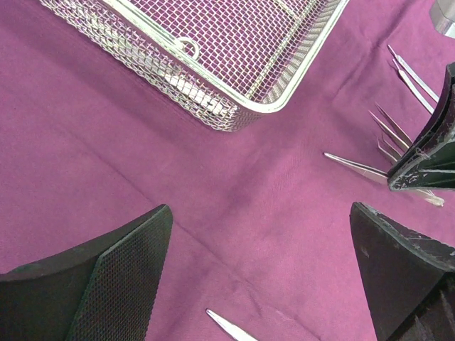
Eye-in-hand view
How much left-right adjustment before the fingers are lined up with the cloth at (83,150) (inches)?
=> left by 4.9in
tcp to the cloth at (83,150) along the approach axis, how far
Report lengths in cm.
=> approximately 6.6cm
